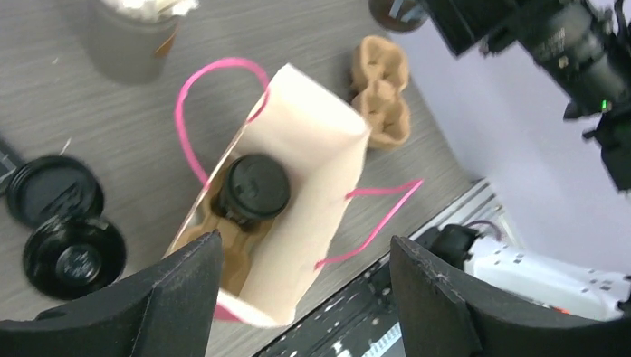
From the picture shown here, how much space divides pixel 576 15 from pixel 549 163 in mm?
532

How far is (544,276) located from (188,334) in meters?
0.552

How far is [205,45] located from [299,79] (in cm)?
34.1

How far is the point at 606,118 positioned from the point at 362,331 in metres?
0.460

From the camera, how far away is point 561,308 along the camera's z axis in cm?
51.2

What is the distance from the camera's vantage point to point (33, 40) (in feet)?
1.734

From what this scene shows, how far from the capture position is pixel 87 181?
460 millimetres

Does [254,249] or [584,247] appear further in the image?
[584,247]

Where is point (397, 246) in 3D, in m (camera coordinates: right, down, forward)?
(0.028, 0.023, 0.133)

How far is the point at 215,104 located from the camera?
0.633 m

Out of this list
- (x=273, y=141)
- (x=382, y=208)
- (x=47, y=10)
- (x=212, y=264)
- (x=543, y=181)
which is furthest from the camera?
(x=543, y=181)

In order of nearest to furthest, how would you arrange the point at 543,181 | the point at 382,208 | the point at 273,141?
the point at 273,141
the point at 382,208
the point at 543,181

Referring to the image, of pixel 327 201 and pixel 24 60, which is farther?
pixel 24 60

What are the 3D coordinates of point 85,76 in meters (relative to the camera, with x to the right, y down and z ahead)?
(-0.324, -0.144, 0.549)

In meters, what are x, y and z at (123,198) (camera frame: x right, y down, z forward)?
(-0.262, 0.027, 0.527)

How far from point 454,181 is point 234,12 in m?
0.559

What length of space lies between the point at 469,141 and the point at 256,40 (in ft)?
1.666

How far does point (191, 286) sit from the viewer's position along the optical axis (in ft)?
0.358

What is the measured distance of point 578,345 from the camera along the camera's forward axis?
46 mm

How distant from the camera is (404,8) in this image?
1.242 feet

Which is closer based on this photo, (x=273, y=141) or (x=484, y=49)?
(x=484, y=49)

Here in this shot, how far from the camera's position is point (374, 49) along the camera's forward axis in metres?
0.754

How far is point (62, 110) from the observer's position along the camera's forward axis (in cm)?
52.2
